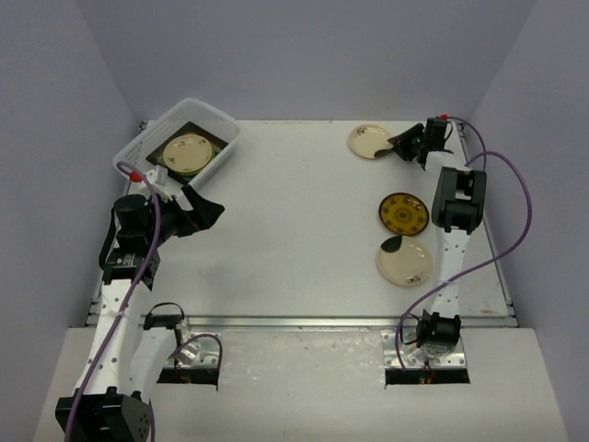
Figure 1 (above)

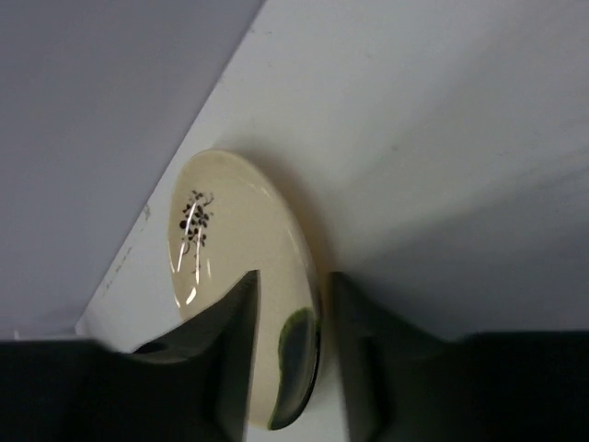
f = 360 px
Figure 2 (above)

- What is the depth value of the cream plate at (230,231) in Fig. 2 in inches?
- The camera is 7.8 inches from the cream plate at (230,231) in Fig. 2.
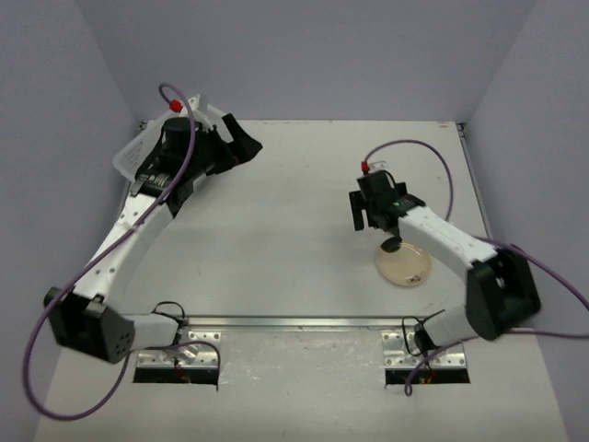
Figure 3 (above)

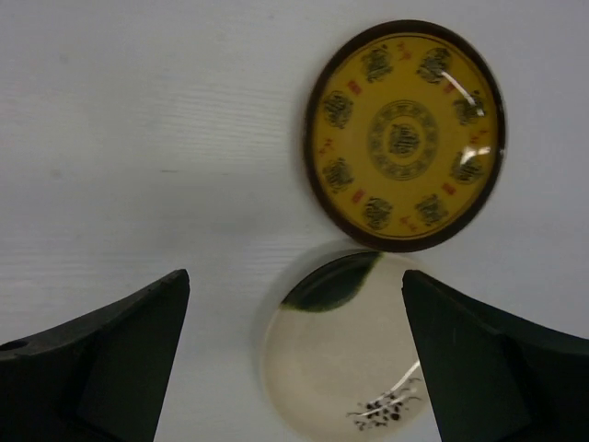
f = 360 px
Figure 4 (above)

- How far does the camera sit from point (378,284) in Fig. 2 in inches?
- Maybe 5.2 inches.
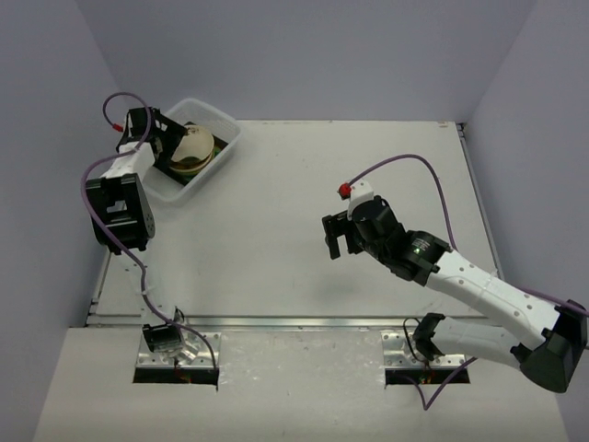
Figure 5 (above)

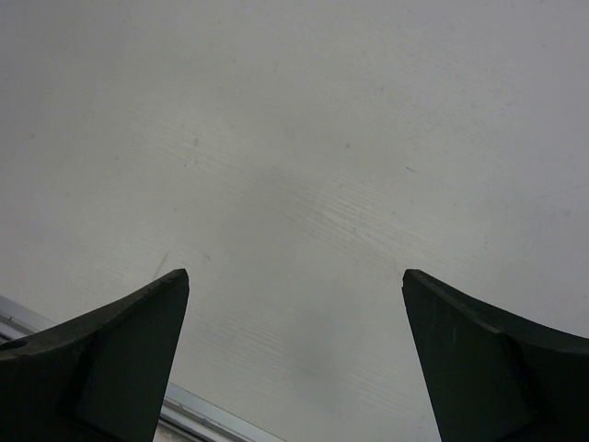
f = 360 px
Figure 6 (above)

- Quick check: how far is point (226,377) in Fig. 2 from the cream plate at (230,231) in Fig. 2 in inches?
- approx 4.6 inches
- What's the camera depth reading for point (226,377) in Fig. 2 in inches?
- Roughly 3.4 inches from the viewpoint.
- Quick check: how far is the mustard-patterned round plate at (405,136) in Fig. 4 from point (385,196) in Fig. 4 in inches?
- It comes to 1.8 inches.
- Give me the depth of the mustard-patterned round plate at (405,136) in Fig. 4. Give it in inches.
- I'd estimate 10.1 inches.
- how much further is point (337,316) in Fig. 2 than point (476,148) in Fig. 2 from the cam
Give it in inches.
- 1.4 inches.
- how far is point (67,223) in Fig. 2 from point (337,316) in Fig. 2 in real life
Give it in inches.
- They're about 9.8 inches apart.
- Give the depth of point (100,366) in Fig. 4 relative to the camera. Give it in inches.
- It's 3.3 inches away.
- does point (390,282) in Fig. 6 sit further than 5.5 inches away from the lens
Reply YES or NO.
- YES
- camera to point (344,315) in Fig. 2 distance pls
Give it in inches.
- It's 4.6 inches away.
